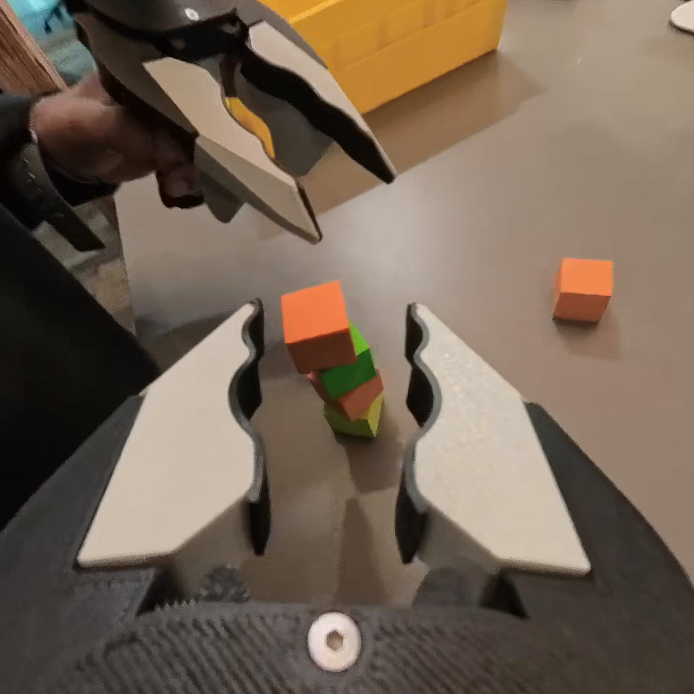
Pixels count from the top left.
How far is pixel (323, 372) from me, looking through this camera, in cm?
approx. 18.4 centimetres

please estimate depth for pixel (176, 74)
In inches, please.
approx. 7.2 inches

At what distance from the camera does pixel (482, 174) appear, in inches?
approx. 13.6 inches

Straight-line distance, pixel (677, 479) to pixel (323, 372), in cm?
approx. 17.1 centimetres

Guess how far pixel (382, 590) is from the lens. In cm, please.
approx. 20.2 centimetres

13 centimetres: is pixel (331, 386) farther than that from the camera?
yes

